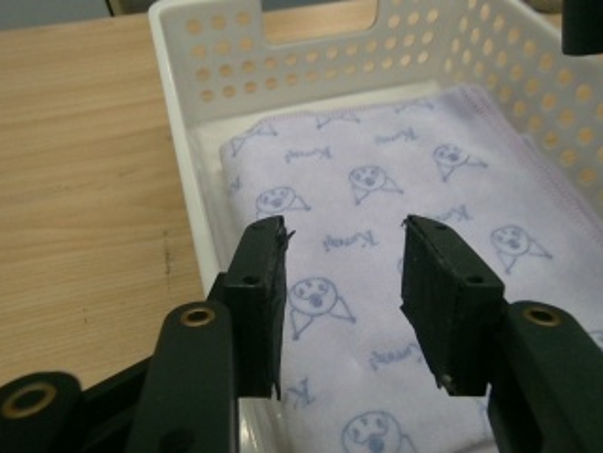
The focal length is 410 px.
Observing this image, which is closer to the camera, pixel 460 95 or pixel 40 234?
pixel 40 234

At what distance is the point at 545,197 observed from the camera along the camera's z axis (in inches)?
8.68

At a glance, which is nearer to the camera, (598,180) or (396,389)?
(396,389)

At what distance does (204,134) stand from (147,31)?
153mm

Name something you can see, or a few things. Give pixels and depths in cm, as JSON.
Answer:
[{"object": "folded lilac cloth", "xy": [375, 178], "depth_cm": 22.5}, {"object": "white perforated basket", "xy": [178, 114], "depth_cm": 17.2}]

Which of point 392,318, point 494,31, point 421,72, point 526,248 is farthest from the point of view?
point 421,72

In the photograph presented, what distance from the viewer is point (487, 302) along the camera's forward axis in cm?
7.4

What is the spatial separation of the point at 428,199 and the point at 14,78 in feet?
1.072

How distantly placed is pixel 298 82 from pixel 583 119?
17.5cm

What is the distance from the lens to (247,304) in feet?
0.258

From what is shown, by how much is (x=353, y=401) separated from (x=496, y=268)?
95 millimetres

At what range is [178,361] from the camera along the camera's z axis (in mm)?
63

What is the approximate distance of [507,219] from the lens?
21.0 cm

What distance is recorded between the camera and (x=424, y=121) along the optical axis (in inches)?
9.89

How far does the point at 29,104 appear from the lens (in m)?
0.300

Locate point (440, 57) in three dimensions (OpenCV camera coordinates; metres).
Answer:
(0.105, -0.127, 0.307)

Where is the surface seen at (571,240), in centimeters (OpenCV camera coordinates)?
(13.7, 0.7, 20.5)

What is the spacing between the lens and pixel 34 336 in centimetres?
19.7
